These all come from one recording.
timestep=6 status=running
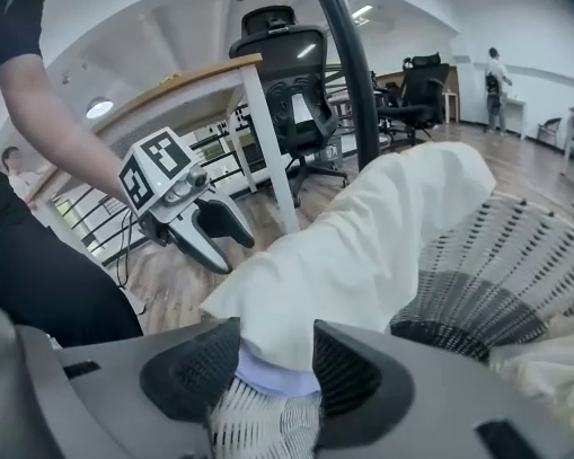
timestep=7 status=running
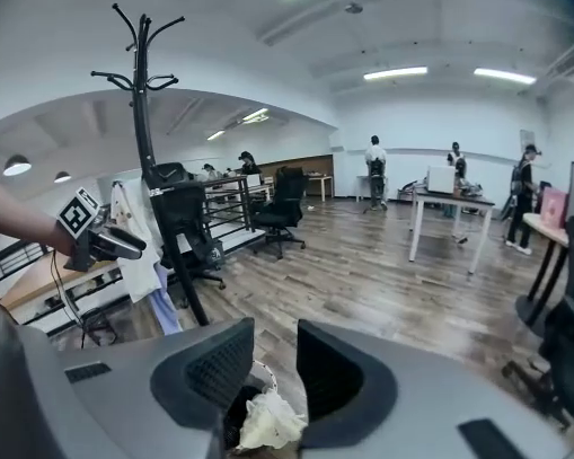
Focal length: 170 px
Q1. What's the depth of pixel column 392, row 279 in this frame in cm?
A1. 140.2 cm

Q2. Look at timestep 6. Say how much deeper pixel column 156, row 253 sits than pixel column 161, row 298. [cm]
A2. 42.6 cm

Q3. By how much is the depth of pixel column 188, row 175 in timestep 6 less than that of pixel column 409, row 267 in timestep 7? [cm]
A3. 134.4 cm

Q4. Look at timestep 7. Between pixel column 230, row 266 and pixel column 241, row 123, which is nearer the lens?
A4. pixel column 230, row 266

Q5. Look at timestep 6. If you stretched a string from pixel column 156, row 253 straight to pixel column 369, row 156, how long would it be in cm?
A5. 151.1 cm

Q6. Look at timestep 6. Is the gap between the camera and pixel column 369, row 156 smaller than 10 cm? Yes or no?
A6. no

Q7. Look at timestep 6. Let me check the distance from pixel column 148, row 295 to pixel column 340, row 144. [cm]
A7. 185.5 cm

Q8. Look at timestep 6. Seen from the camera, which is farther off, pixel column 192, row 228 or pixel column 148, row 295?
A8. pixel column 148, row 295

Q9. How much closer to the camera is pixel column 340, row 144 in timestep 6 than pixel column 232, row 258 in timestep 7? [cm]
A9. 63.9 cm

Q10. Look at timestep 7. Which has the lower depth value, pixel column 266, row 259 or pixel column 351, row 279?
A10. pixel column 351, row 279

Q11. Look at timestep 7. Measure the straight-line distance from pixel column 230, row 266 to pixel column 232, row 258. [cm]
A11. 21.5 cm

